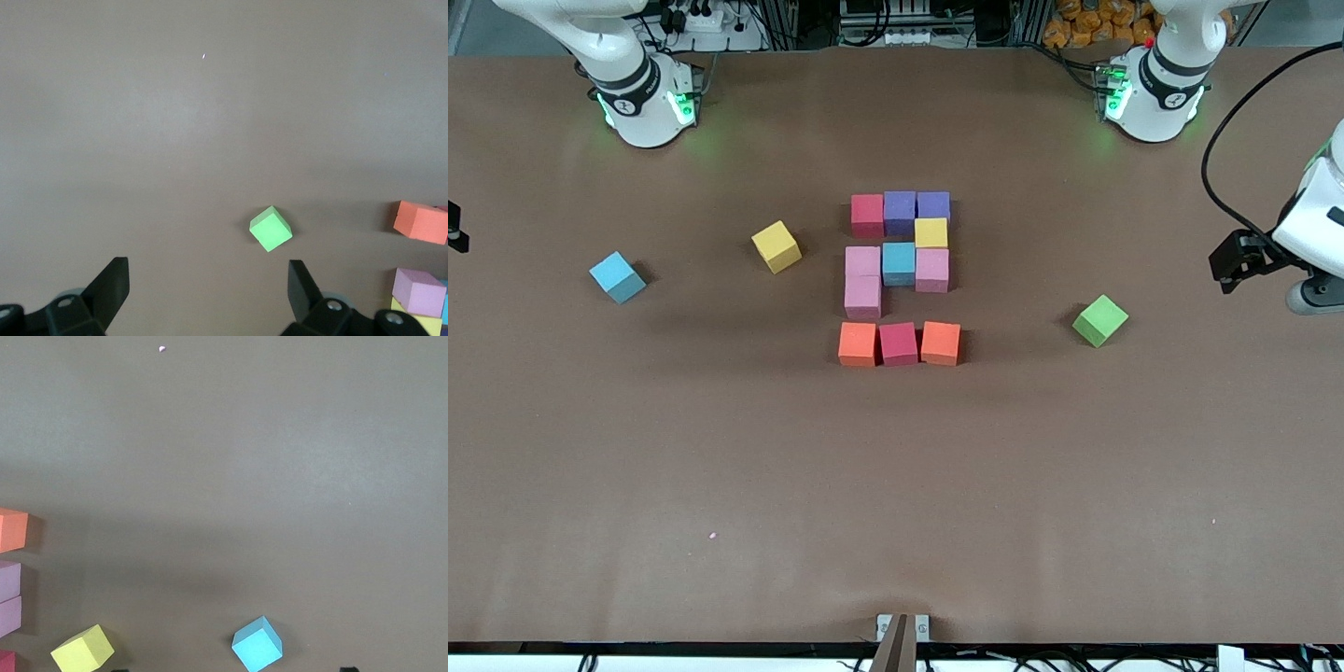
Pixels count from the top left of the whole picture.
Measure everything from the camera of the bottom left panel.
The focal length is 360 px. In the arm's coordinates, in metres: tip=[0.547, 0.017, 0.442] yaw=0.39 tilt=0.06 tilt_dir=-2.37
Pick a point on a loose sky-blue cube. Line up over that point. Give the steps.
Loose sky-blue cube: at (258, 645)
Spot straight below the gripper: (264, 541)
Gap right in the image: about -0.011 m
Gap up in the image: about -0.160 m
Image right, in the arm's axes = (cos(yaw), sin(yaw)) = (cos(0.39), sin(0.39)) = (0.925, 0.380)
Image up, in the arm's axes = (-sin(yaw), cos(yaw)) = (-0.380, 0.925)
Move = gap right * image right + gap up * image up = -0.011 * (0.925, 0.380) + (-0.160) * (-0.380, 0.925) = (0.051, -0.152) m
Target = tip + move = (0.547, 0.017) + (0.051, -0.152) = (0.598, -0.135) m
Length of the move = sqrt(0.051^2 + (-0.152)^2) = 0.160 m
Lined up before the move (within 0.02 m)? 0.160 >= 0.02, so no
